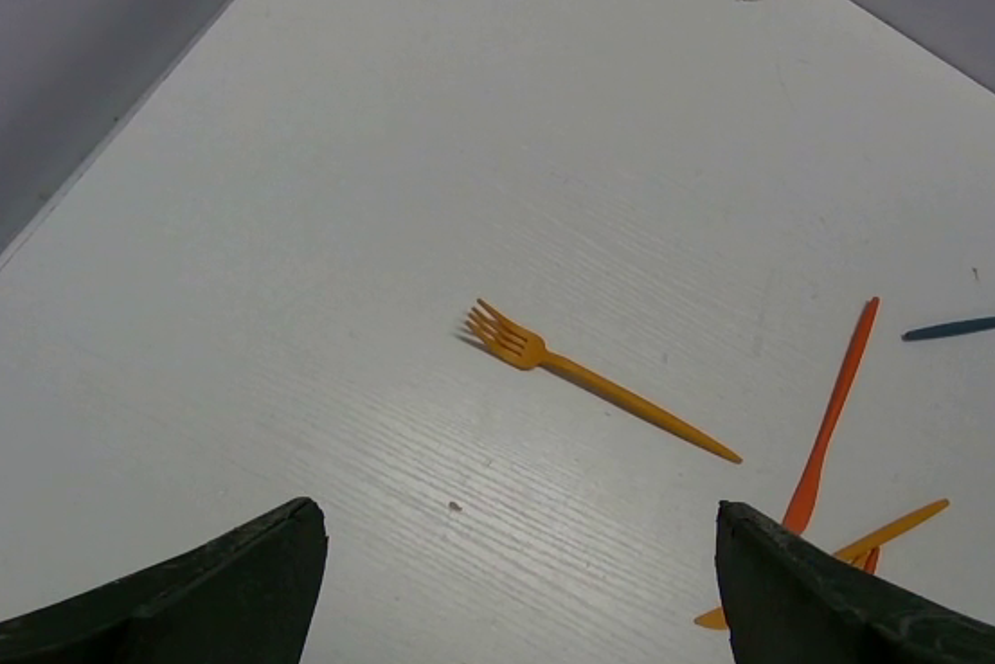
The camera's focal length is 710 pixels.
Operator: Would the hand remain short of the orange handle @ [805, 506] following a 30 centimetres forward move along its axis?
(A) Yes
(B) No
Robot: (B) No
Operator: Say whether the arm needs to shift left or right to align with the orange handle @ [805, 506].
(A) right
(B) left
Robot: (A) right
